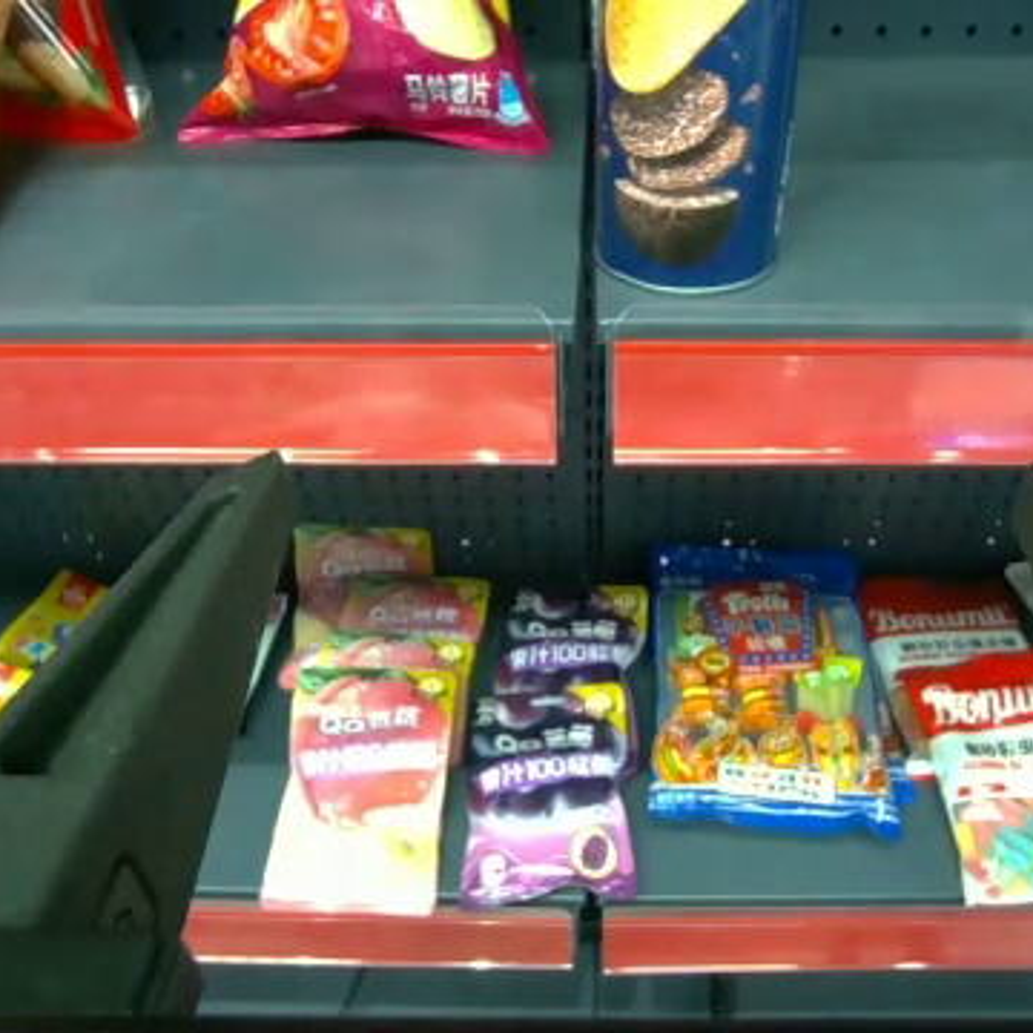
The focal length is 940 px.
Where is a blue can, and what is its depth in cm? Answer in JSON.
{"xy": [695, 55], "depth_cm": 26.6}
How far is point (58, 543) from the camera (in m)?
0.762
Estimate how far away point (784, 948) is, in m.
0.589
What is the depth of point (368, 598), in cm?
74.6
